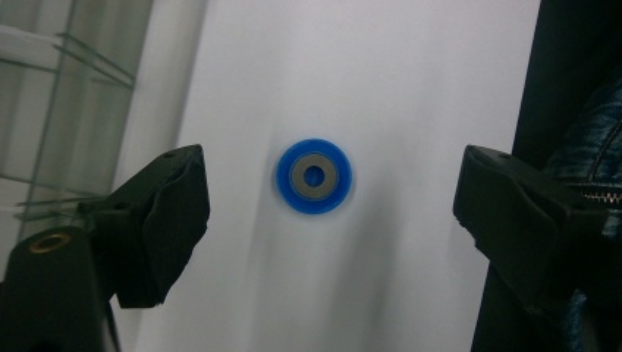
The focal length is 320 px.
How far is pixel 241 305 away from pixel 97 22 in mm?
122

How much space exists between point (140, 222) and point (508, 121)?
0.461 feet

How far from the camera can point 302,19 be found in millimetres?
132

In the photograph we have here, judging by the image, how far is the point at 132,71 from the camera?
127 millimetres

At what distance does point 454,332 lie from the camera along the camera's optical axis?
132mm

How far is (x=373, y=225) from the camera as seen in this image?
132mm

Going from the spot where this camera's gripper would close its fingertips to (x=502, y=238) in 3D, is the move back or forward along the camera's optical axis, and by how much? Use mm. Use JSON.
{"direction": "back", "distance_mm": 29}

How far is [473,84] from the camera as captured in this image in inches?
5.26

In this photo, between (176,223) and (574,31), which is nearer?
(176,223)

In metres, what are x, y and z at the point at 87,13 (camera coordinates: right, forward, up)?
(-0.085, 0.120, 0.062)

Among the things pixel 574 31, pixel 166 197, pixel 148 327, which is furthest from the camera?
pixel 574 31

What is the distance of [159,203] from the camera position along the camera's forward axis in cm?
7.2

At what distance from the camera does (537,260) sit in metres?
0.068

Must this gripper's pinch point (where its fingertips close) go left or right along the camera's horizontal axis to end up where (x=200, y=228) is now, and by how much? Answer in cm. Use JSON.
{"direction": "left", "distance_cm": 3.7}

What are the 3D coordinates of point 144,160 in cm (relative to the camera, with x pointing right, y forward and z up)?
(-6.9, 13.1, 0.6)

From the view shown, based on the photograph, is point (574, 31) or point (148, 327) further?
point (574, 31)

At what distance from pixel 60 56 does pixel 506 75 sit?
168mm

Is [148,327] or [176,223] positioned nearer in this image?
[176,223]

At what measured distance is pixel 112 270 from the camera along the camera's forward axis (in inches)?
2.65

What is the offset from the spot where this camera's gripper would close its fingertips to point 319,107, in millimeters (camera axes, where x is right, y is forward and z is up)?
(-1, 24, 24)

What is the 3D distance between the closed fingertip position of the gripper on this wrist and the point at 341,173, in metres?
0.019

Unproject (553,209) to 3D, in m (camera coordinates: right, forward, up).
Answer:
(0.050, 0.065, -0.007)

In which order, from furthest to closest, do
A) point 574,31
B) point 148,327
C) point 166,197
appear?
1. point 574,31
2. point 148,327
3. point 166,197

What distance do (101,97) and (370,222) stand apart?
122 millimetres

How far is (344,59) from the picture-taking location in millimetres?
132

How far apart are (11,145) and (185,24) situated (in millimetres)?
87
